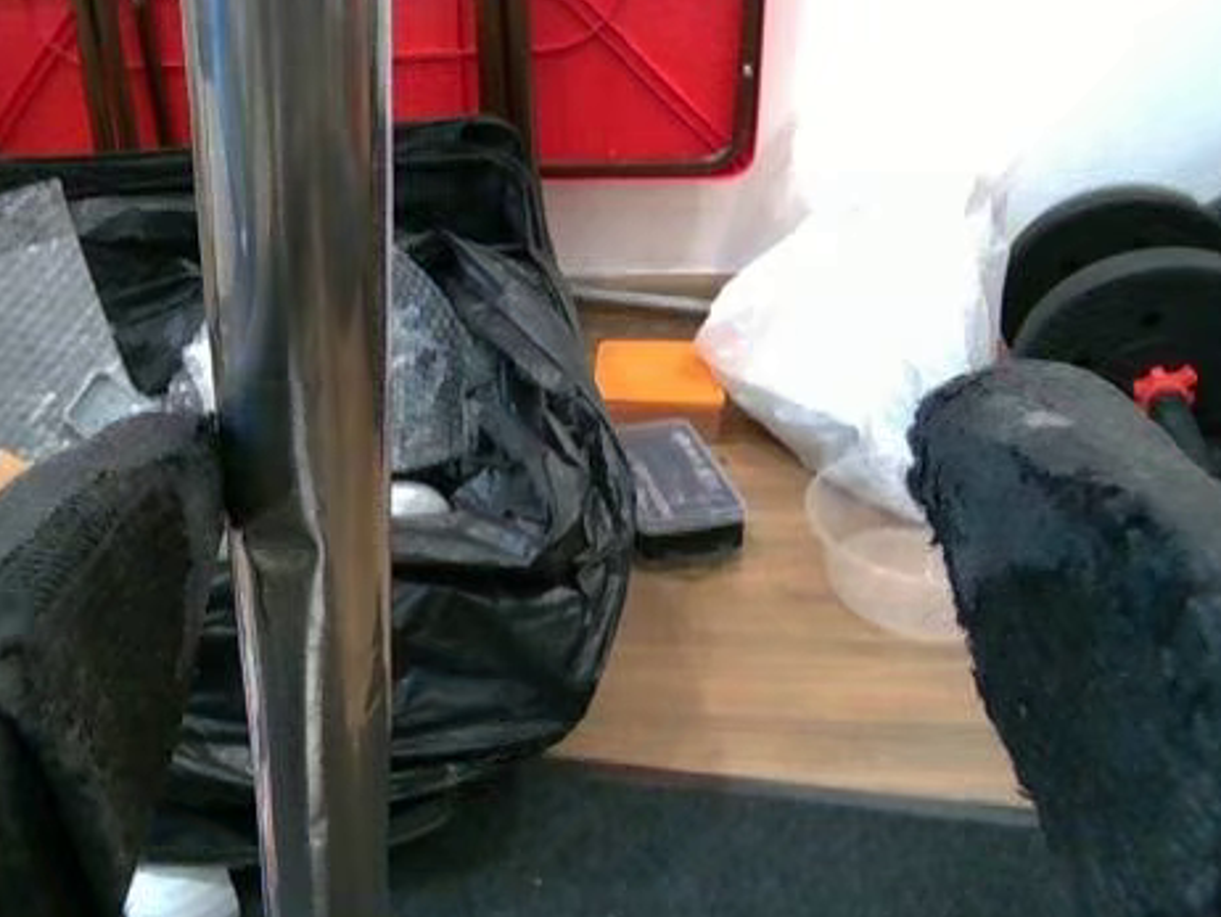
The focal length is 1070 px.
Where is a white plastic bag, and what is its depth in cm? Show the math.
Location: (870, 305)
Edges: (796, 452), (925, 177)
Apparent size = √((925 − 796)² + (452 − 177)²) = 304 px
True size ≈ 25.1 cm
Depth = focal length × true size ÷ apparent size = 1070 × 25.1 ÷ 304 = 88.3 cm
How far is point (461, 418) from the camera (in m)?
0.70
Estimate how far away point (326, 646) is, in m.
0.12
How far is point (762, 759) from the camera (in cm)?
65.4
